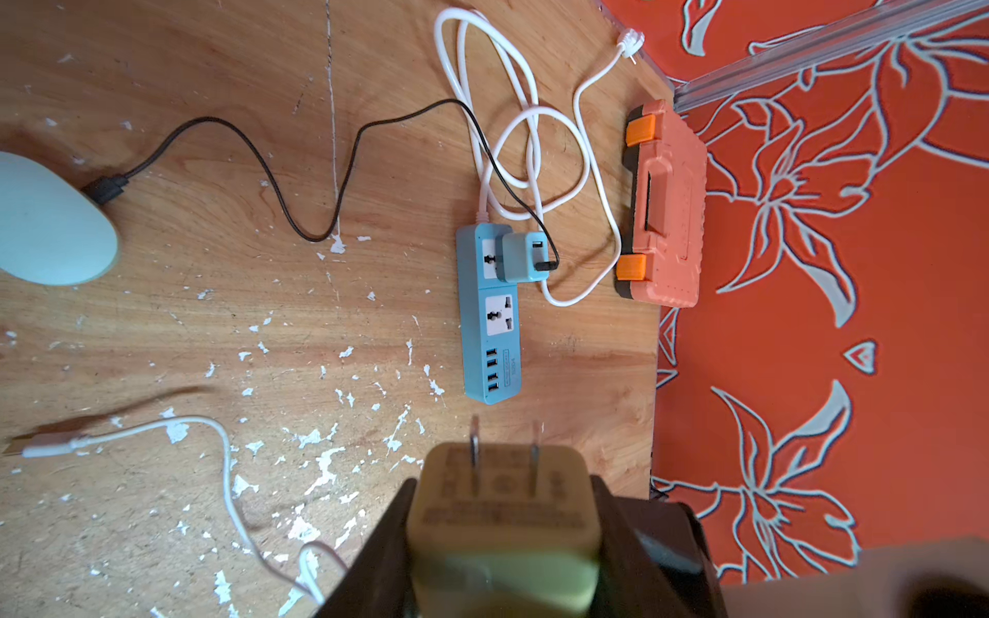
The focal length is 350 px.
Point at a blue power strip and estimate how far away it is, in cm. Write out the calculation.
Pixel: (489, 297)
Opposite edges: (483, 223), (494, 403)
Apparent size = sqrt((494 - 483)^2 + (403 - 223)^2) = 180 px
Actual size ≈ 15.8 cm
Depth = focal length * actual size / apparent size = 350 * 15.8 / 180 = 30.7 cm
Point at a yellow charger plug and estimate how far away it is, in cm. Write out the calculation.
Pixel: (502, 529)
Opposite edges: (408, 517), (597, 517)
Apparent size = 597 - 408 = 189 px
Actual size ≈ 3.9 cm
Depth = focal length * actual size / apparent size = 350 * 3.9 / 189 = 7.2 cm
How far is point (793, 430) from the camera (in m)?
0.537
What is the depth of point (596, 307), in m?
0.489
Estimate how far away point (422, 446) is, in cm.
31.4
